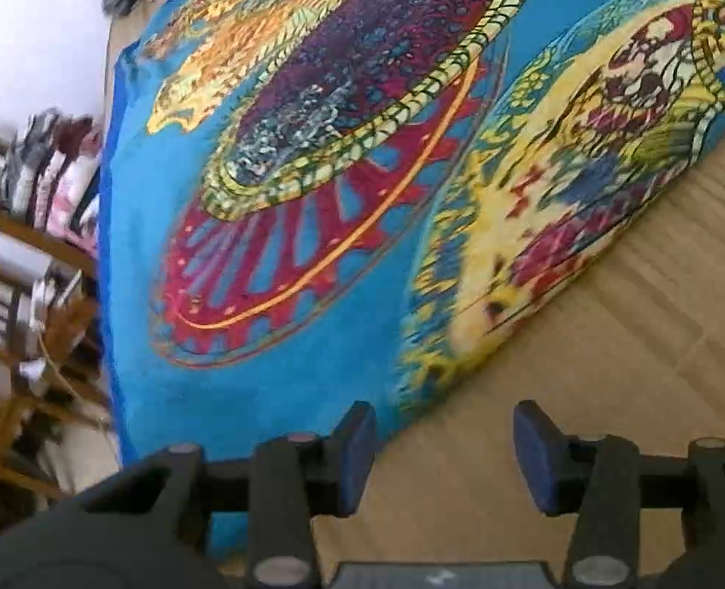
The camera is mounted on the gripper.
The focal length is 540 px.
Kindly provide the distance between the point at (x=166, y=510) and the point at (x=549, y=295). [centimetres]
roughly 14.9 cm
Kindly provide the distance between the point at (x=466, y=336) and the point at (x=679, y=212). [centimetres]
roughly 9.2 cm
Kindly provide the distance between the point at (x=131, y=491) and the point at (x=541, y=333). [centimetres]
roughly 14.6 cm
Looking at this photo, is the point at (x=549, y=295) or the point at (x=166, y=510) farther from where the picture was taken?
the point at (x=549, y=295)
i need the depth for the point at (x=466, y=336)
[centimetres]
roughly 19.2 cm
The point at (x=620, y=533) — depth in centimetres?
roughly 6.2 cm
